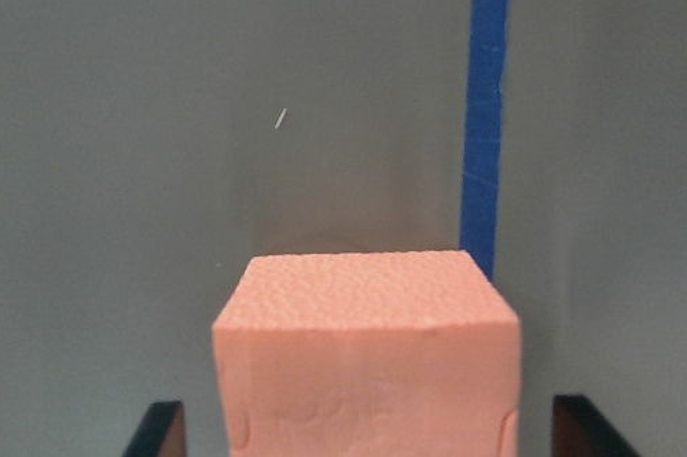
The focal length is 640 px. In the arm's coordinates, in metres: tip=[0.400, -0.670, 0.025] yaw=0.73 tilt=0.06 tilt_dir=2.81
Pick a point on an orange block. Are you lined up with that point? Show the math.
Orange block: pixel (367, 367)
Going straight down, the gripper lands at: (365, 416)
Offset right in the image ≈ 0.000 m
Offset up in the image ≈ 0.025 m
Image right, in the arm's axes = (cos(yaw), sin(yaw)) = (cos(0.73), sin(0.73)) = (0.745, 0.667)
Image up, in the arm's axes = (-sin(yaw), cos(yaw)) = (-0.667, 0.745)
Move = offset right × image right + offset up × image up = 0.000 × (0.745, 0.667) + 0.025 × (-0.667, 0.745) = (-0.017, 0.019) m
Target = tip + move = (0.400, -0.670) + (-0.017, 0.019) = (0.383, -0.651) m
Length of the move = √((-0.017)² + 0.019²) = 0.025 m
Lined up (within 0.02 m)? 0.025 ≥ 0.02, so no
